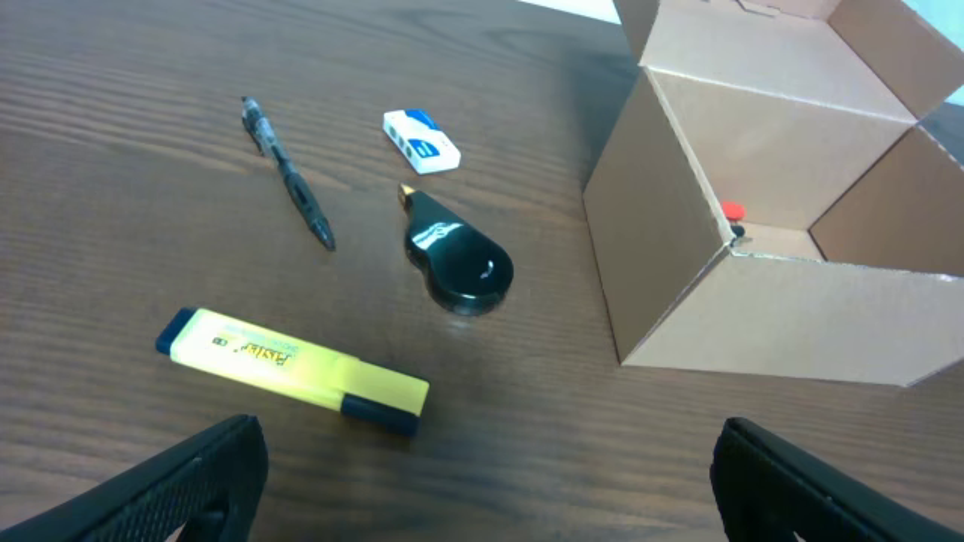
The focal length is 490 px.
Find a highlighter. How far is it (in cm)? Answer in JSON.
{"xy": [208, 341], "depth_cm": 20.6}
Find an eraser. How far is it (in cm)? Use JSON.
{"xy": [424, 143], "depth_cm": 31.9}
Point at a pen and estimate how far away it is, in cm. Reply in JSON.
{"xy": [252, 118], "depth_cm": 30.8}
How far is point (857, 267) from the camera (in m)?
0.198
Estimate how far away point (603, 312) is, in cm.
28.3
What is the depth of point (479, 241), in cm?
27.0
